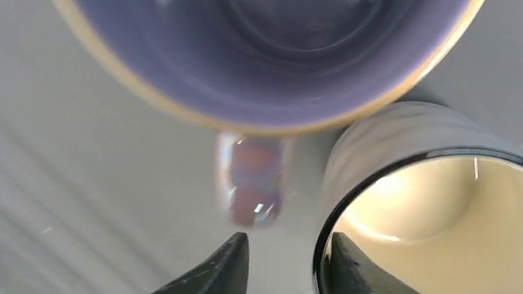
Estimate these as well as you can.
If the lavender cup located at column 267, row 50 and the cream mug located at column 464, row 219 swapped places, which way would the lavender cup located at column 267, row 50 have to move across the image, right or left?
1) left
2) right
2)
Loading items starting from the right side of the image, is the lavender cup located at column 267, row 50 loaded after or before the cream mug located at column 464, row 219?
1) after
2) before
1)
